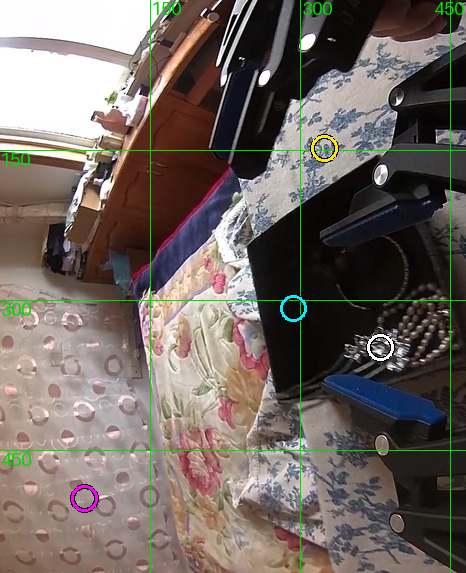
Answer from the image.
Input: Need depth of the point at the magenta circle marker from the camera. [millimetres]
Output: 1168
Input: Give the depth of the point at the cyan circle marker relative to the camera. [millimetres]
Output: 211
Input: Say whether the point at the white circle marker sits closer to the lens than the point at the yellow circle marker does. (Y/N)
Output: Y.
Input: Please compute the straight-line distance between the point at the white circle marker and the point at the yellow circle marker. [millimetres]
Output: 193
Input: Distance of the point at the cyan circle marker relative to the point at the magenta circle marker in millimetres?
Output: 1864
